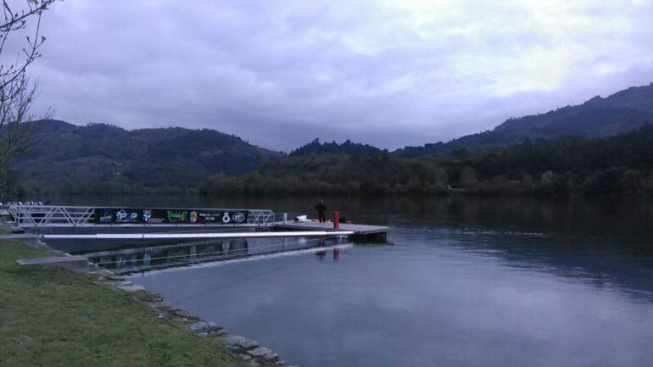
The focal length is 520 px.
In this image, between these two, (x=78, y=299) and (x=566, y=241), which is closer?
(x=78, y=299)

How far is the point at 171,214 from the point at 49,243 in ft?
20.6

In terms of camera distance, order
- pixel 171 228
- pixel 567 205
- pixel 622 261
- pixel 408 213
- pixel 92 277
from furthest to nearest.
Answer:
pixel 567 205 > pixel 408 213 > pixel 171 228 > pixel 622 261 > pixel 92 277

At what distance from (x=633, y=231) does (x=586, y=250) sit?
10712 mm

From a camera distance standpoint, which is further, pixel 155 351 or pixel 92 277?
pixel 92 277

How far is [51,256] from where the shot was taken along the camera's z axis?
16.3m

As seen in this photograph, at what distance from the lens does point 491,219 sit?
43.8 meters

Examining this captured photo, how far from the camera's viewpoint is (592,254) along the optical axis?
23.0 meters

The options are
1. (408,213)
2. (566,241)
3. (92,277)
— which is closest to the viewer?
(92,277)

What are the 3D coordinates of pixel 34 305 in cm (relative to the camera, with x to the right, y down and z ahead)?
(-518, 217, 921)

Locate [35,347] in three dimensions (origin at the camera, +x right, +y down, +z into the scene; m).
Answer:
(-3.83, 2.16, 6.83)

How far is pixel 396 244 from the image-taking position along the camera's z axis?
89.3 feet

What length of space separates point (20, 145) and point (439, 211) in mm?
50071

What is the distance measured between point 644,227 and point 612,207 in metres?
28.8

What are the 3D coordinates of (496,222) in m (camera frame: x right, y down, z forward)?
(13.13, 3.01, 40.12)

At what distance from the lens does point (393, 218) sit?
45.3 meters

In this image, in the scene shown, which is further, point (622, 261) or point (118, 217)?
point (118, 217)

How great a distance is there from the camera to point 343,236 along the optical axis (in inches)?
1171

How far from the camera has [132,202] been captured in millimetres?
79875

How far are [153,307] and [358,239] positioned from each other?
65.3ft

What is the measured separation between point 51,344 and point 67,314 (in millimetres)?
1882

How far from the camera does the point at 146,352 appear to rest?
713cm

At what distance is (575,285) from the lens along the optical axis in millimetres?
16328
